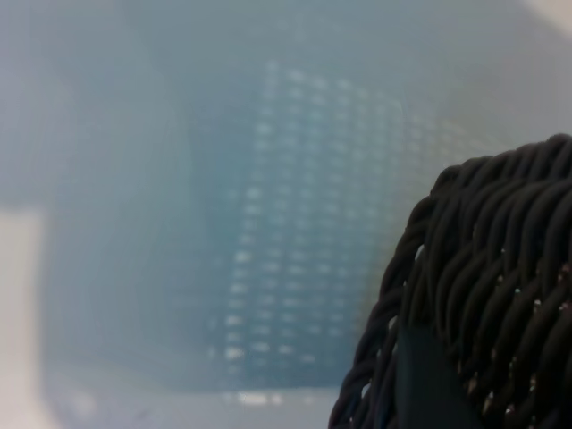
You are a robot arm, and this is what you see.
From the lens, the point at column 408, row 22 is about 12.2cm away.
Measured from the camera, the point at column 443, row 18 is 12.8cm away.
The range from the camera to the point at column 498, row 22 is 14.1cm.
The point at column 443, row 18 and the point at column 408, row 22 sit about 1.3cm from each other.
